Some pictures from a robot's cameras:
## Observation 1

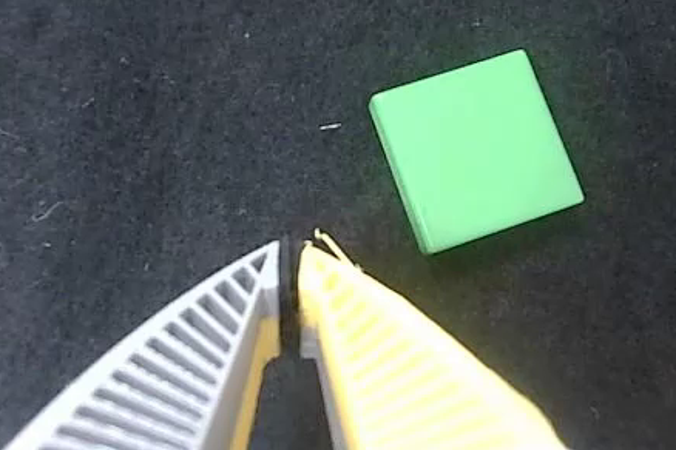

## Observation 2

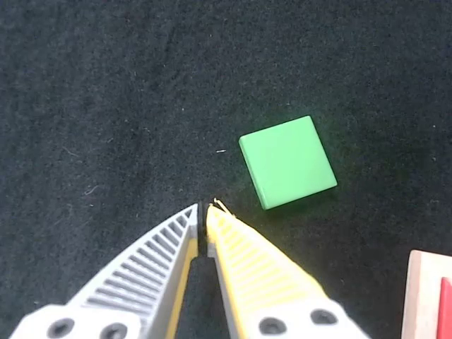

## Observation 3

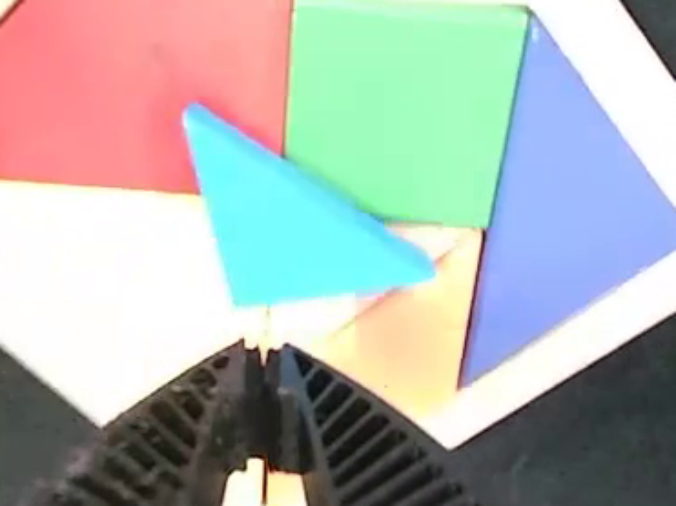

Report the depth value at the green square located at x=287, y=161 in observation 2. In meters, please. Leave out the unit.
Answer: 0.145
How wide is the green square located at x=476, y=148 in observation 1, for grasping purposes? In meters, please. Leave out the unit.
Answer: 0.035
